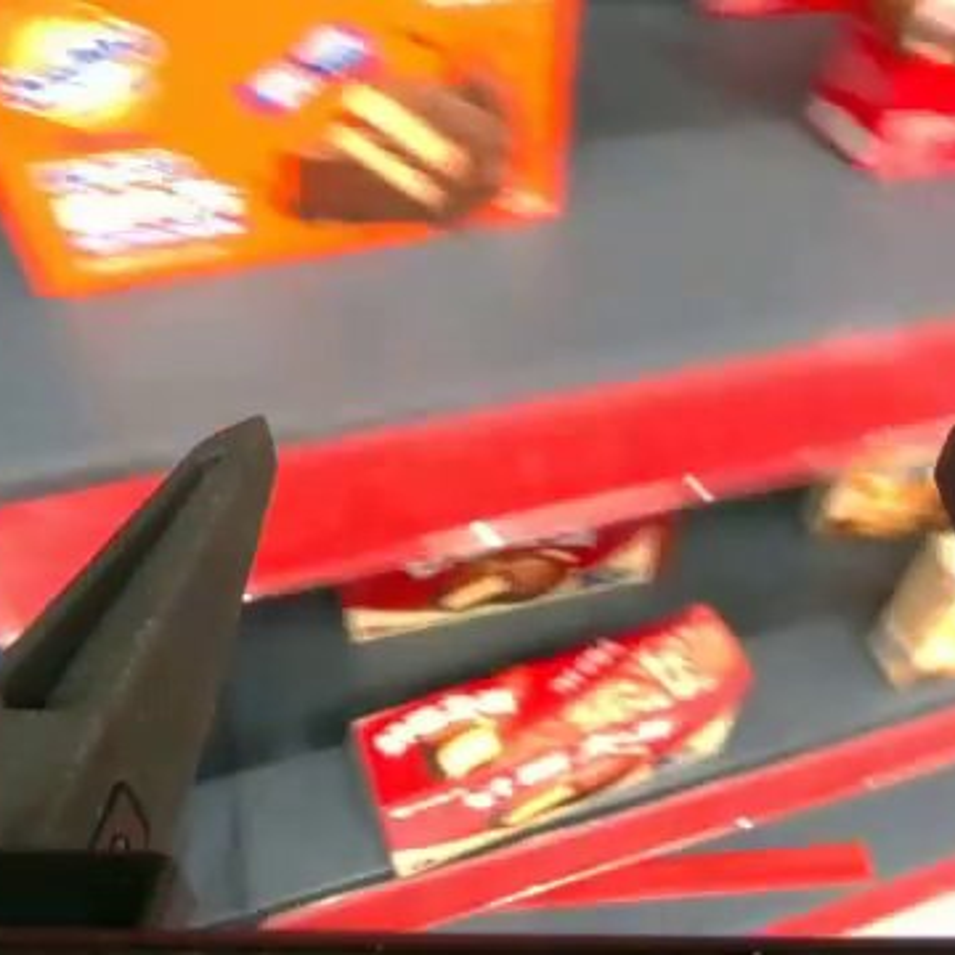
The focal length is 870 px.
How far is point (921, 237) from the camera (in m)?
0.338
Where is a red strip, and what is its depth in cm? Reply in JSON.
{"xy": [815, 866], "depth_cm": 65.3}
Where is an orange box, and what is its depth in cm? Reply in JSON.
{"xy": [216, 133], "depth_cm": 27.1}
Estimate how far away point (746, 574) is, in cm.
76.9
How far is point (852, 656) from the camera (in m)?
0.709
